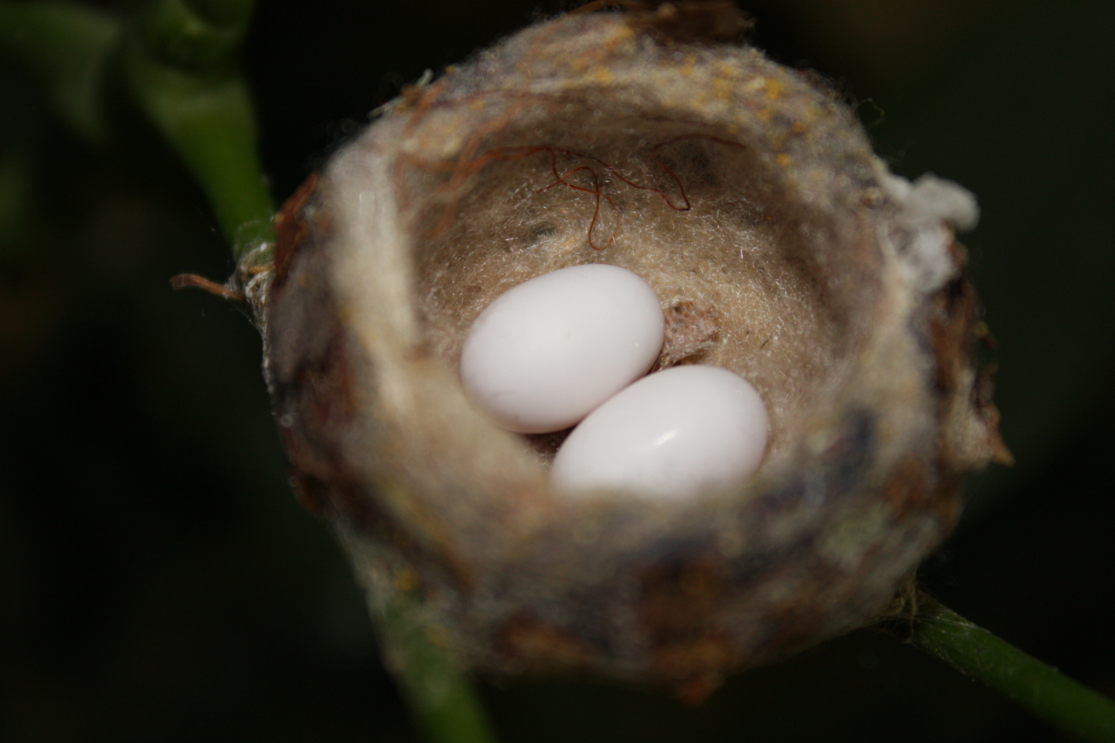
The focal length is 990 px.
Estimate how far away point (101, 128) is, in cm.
6.5
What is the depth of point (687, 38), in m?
0.059
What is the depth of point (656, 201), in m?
0.068
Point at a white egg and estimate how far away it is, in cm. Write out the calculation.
Position in the image: (668, 437)
Edges: (552, 468), (766, 415)
Size in the image = √((766 − 552)² + (468 − 415)²) = 220 px
Real size ≈ 1.2 cm
Distance from the camera = focal length × real size / size in the image = 990 × 1.2 / 220 = 5.4 cm
